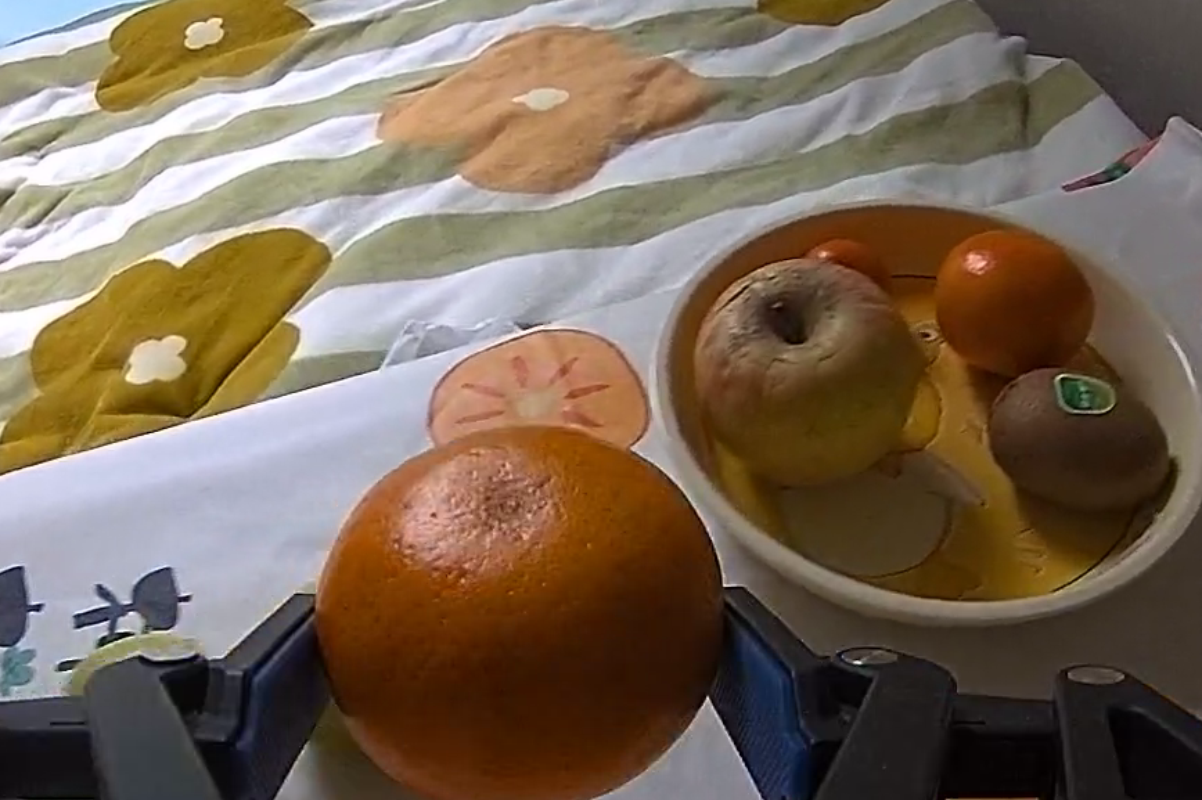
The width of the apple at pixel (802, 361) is 2.8 inches.
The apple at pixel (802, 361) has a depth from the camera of 12.1 inches.
